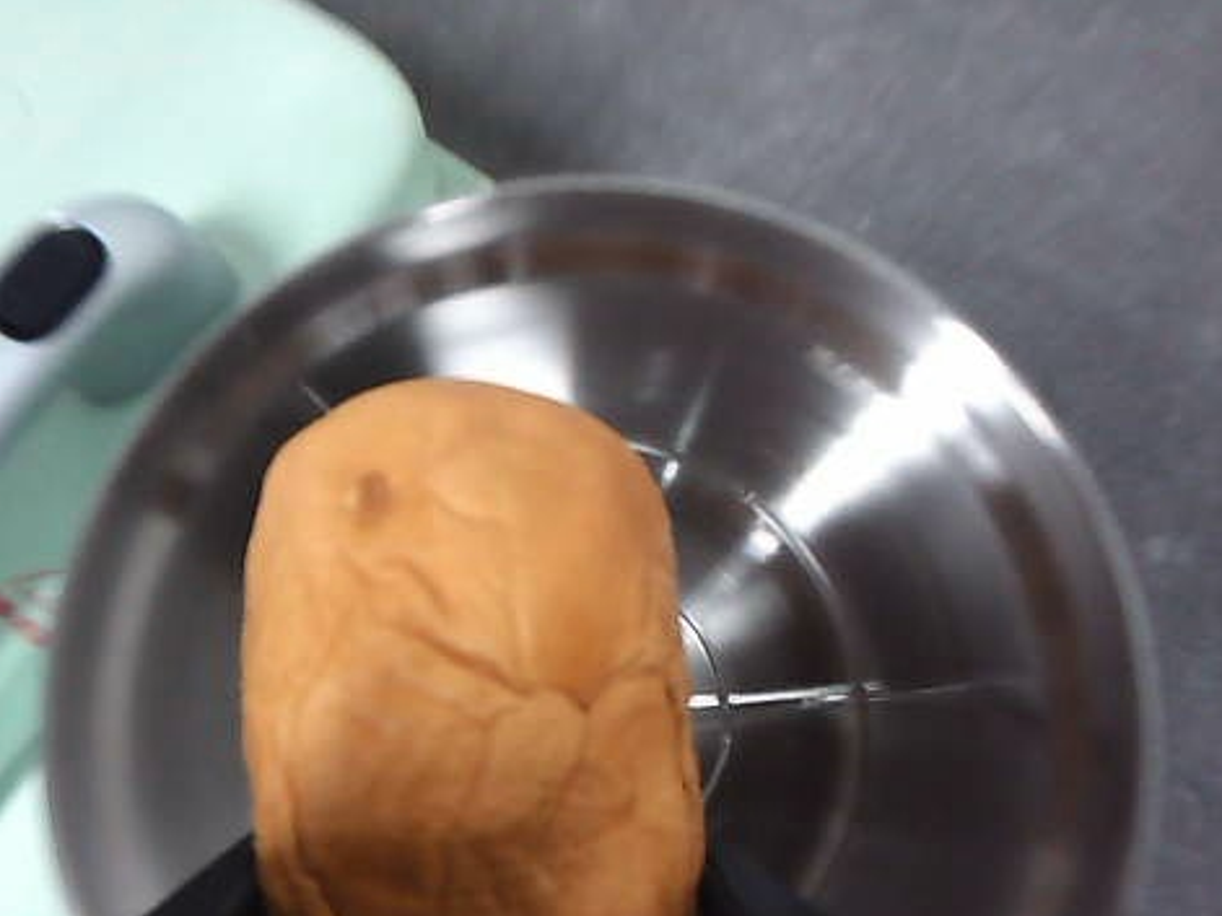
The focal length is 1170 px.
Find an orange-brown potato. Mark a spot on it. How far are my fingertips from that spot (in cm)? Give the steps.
Where the fingertips would meet: at (484, 871), depth ≈ 12.3 cm
Orange-brown potato: at (473, 764), depth ≈ 10.7 cm
Ahead = object depth - fingertip depth = 10.7 - 12.3 = -1.6 cm
Right of the fingertips ≈ -0.1 cm
Down from the fingertips ≈ -1.4 cm
Straight-line distance = √(ahead² + right² + down²) = √((-1.6)² + (-0.1)² + (-1.4)²) = 2.1 cm
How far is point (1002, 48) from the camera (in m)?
0.338
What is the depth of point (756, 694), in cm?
22.4
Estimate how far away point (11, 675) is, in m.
0.229
